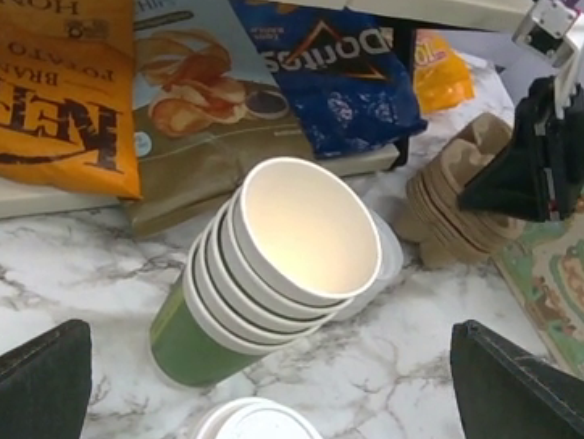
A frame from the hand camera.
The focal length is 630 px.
By my estimate, pixel 5,438 is 10.3 cm from the camera.
From the viewpoint of this photo, pixel 312,34 is 65.0 cm away.
The segment joining pixel 526,126 and pixel 449,271 has a length of 23.7 cm.
The distance from the camera to pixel 449,271 is 67.2 cm.
From the viewpoint of this photo, pixel 168,141 is 49.7 cm away.
The picture puts pixel 526,126 at a depth of 47.1 cm.
Along the camera's viewing axis, pixel 302,357 is 51.0 cm out.
